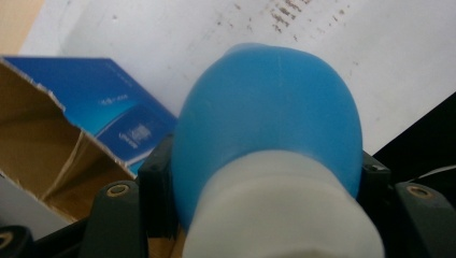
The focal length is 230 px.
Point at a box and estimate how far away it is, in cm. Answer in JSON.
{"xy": [84, 123], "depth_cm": 21.0}
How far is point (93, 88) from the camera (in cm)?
25.7
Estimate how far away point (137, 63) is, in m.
0.345
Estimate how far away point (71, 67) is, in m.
0.258
